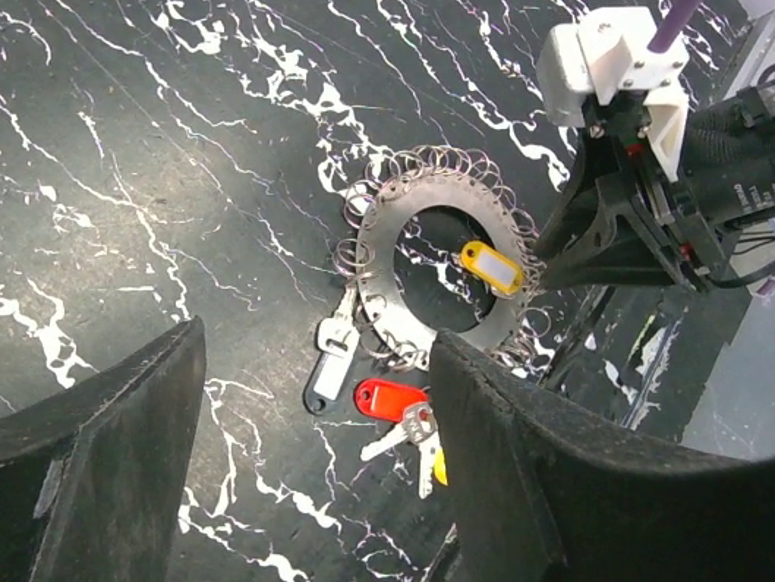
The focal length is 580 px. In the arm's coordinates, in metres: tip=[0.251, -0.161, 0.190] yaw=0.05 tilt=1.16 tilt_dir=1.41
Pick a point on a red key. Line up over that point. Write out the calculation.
Red key: pixel (378, 399)
Going straight down, the gripper lands at: (173, 371)
Gap right in the picture ≈ 0.122 m
Gap up in the picture ≈ -0.013 m
Picture right, in the arm's axes = (cos(yaw), sin(yaw)) = (cos(0.05), sin(0.05)) = (0.999, 0.050)
Picture up, in the arm's axes = (-sin(yaw), cos(yaw)) = (-0.050, 0.999)
Move = gap right × picture right + gap up × picture up = 0.122 × (0.999, 0.050) + (-0.013) × (-0.050, 0.999) = (0.123, -0.007) m
Goal = tip + move = (0.251, -0.161) + (0.123, -0.007) = (0.374, -0.168) m
Distance to move = √(0.123² + (-0.007)²) = 0.123 m
Lined up before moving (within 0.02 m)? 0.123 ≥ 0.02, so no
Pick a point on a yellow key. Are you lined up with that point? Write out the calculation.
Yellow key: pixel (482, 261)
Going straight down, the gripper lands at: (173, 371)
Gap right in the picture ≈ 0.202 m
Gap up in the picture ≈ 0.079 m
Picture right, in the arm's axes = (cos(yaw), sin(yaw)) = (cos(0.05), sin(0.05)) = (0.999, 0.050)
Picture up, in the arm's axes = (-sin(yaw), cos(yaw)) = (-0.050, 0.999)
Move = gap right × picture right + gap up × picture up = 0.202 × (0.999, 0.050) + 0.079 × (-0.050, 0.999) = (0.198, 0.089) m
Goal = tip + move = (0.251, -0.161) + (0.198, 0.089) = (0.449, -0.072) m
Distance to move = √(0.198² + 0.089²) = 0.217 m
Lined up (within 0.02 m)? 0.217 ≥ 0.02, so no
